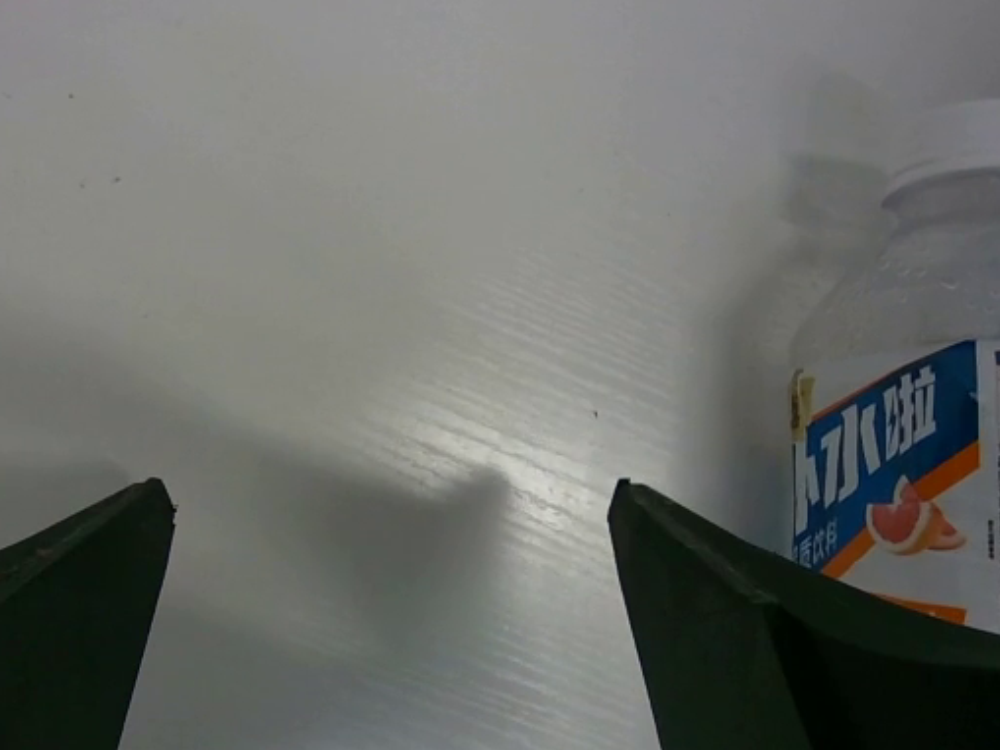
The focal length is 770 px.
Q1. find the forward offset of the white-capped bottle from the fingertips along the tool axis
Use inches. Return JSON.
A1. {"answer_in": 0.9}

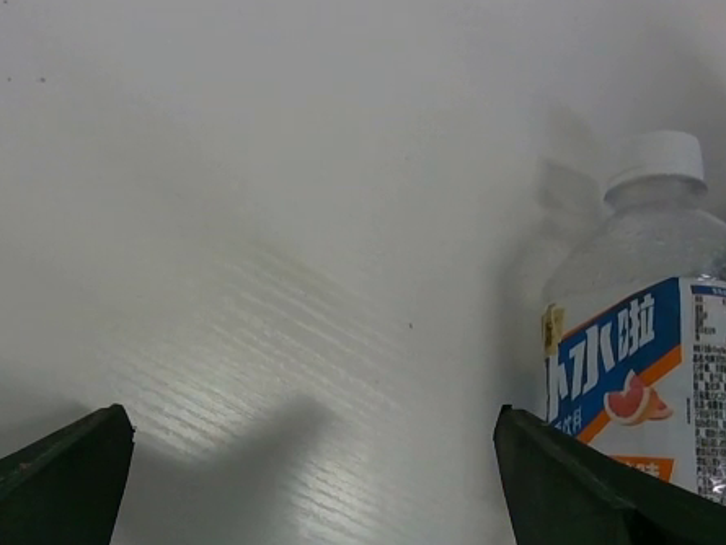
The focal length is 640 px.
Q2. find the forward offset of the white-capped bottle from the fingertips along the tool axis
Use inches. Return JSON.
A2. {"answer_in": 1.5}

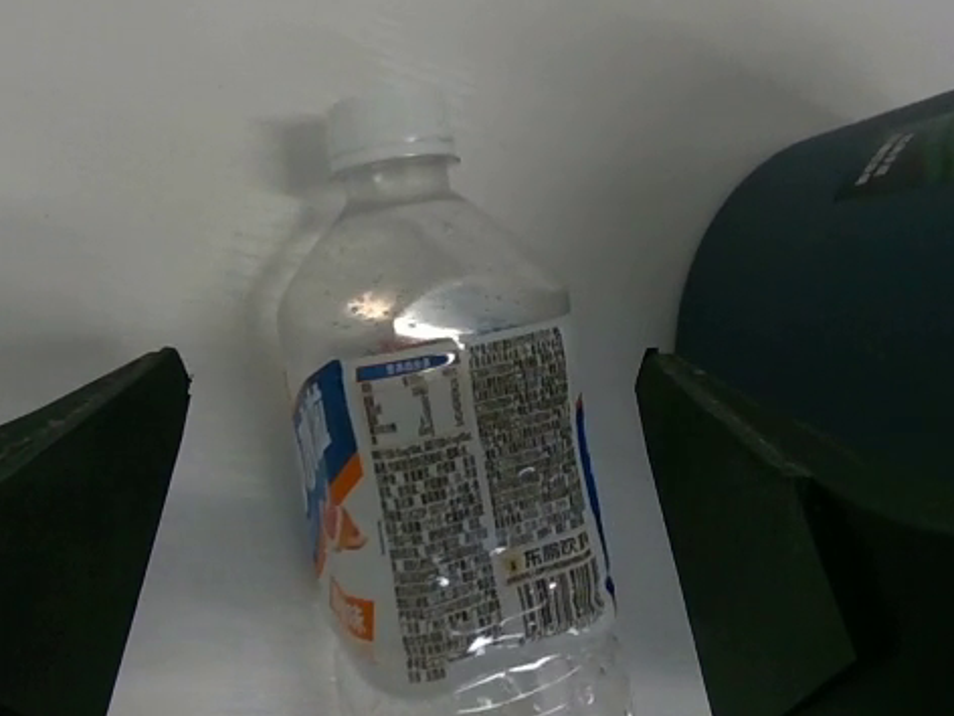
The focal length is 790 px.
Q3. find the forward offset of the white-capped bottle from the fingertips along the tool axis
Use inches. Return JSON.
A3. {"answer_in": 0.5}

